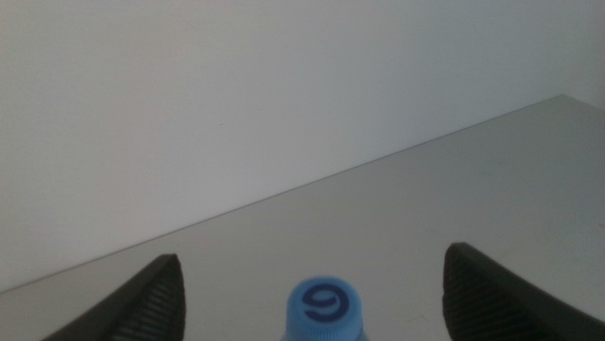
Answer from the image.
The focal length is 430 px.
measured fingertip distance to the bottle - 2.5 inches
